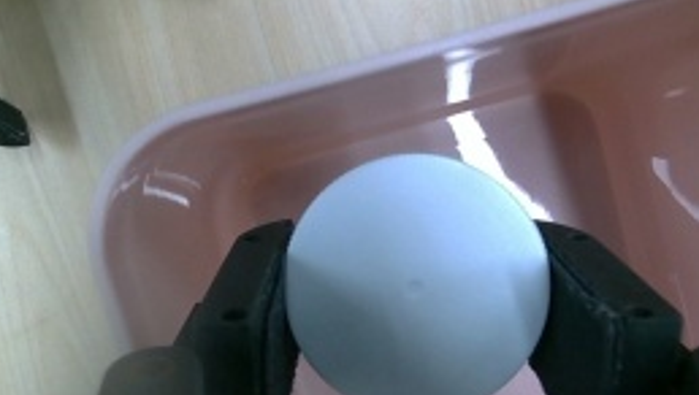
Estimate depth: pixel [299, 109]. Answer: about 13.3 cm
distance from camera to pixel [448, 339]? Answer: about 8.5 cm
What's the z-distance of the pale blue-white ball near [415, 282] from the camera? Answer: about 8.5 cm
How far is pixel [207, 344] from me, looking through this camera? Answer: about 7.2 cm
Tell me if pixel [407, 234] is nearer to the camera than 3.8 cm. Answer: no
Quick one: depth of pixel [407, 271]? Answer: about 8.6 cm
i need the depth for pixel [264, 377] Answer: about 7.4 cm
